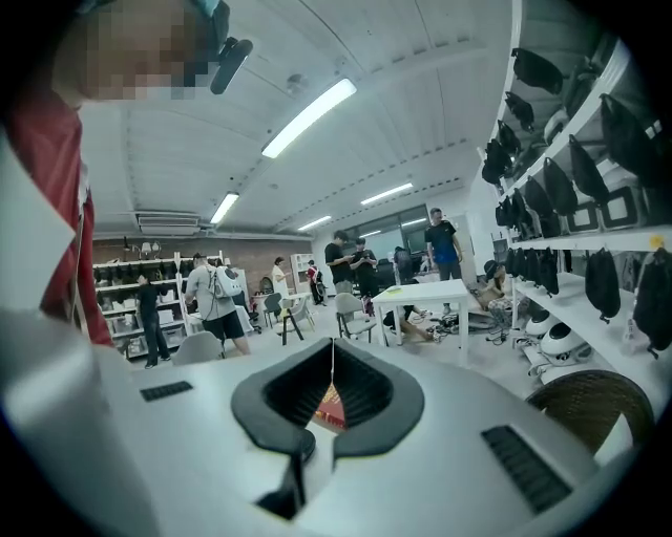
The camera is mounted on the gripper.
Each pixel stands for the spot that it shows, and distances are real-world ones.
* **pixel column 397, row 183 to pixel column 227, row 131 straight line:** 11.5 ft
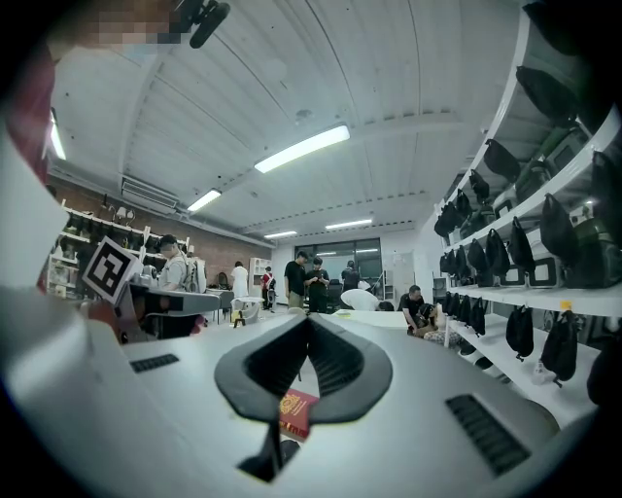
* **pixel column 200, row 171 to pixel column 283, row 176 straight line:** 4.9 ft
